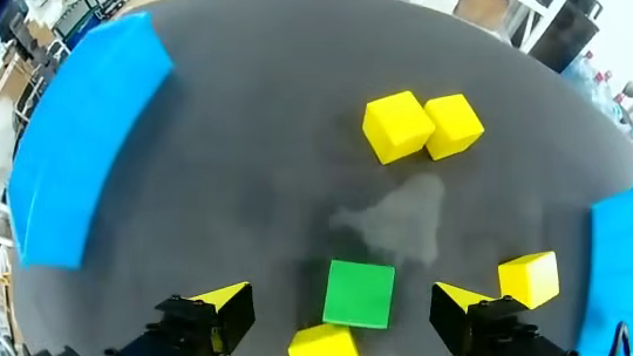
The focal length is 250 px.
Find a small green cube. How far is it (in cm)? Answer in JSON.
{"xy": [358, 294], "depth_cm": 10.2}
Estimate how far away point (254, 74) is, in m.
0.165
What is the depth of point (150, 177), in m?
0.138
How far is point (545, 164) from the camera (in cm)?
16.3
